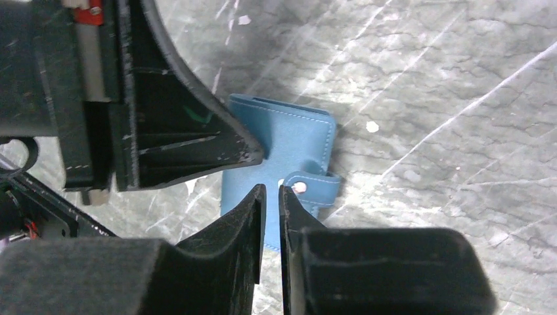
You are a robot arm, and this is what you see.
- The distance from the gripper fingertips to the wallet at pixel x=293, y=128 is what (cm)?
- About 5 centimeters.
